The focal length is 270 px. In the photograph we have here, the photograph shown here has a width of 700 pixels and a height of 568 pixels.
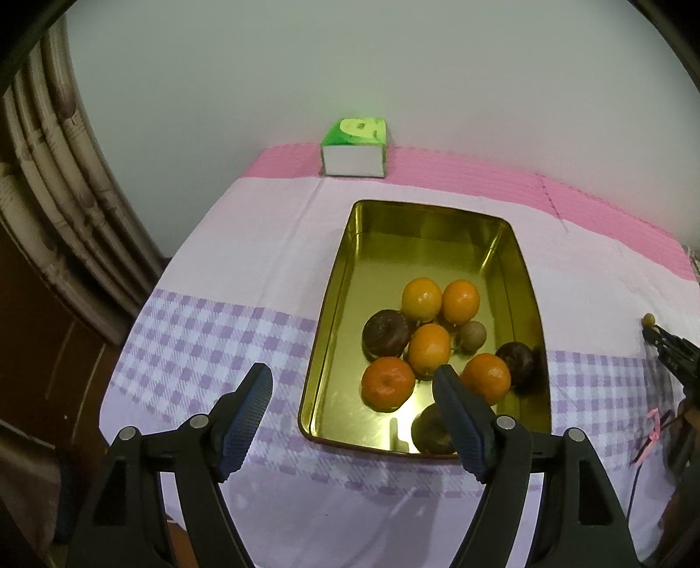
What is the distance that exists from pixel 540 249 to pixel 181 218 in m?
0.933

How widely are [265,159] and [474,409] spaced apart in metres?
0.524

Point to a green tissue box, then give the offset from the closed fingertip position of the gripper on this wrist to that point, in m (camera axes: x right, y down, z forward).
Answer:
[355,149], offset (0.006, -0.249, 0.221)

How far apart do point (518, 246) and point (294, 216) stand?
0.270 metres

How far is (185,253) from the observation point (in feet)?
1.022

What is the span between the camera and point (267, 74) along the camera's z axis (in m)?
0.359

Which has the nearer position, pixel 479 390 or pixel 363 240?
pixel 479 390

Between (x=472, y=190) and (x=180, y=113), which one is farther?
(x=180, y=113)

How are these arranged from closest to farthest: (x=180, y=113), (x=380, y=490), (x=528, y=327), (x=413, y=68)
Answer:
1. (x=380, y=490)
2. (x=528, y=327)
3. (x=413, y=68)
4. (x=180, y=113)

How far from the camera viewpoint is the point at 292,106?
416 mm

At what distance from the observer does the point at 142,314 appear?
25.5cm

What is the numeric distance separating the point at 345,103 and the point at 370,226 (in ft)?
0.960

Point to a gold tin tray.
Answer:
[333,306]

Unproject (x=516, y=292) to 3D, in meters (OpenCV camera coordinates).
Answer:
(0.161, -0.003, 0.226)

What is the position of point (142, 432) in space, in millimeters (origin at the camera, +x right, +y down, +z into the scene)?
(-203, 133, 177)

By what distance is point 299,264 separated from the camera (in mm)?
286

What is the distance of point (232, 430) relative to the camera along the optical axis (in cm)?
7.0

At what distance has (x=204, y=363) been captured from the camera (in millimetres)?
223

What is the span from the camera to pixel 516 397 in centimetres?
18.9
